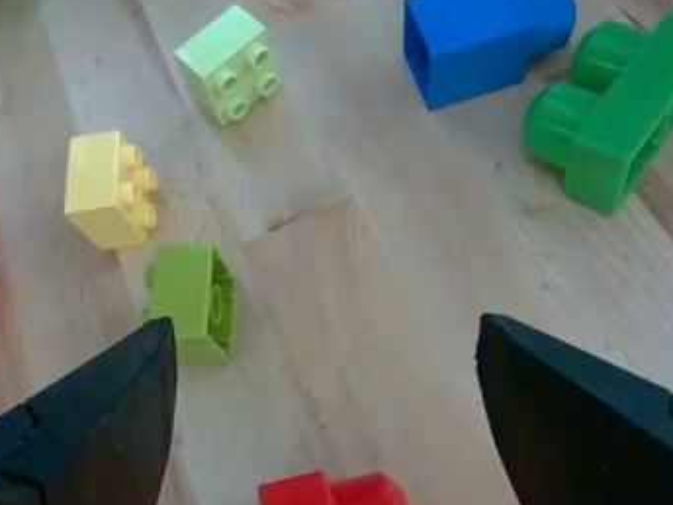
viewer distance to the point at (118, 173)	21.8 centimetres
estimated 3D distance, the point at (55, 139) to the point at (517, 47)	19.0 centimetres
the point at (642, 224) compared to the point at (335, 38), nearer	The point at (642, 224)
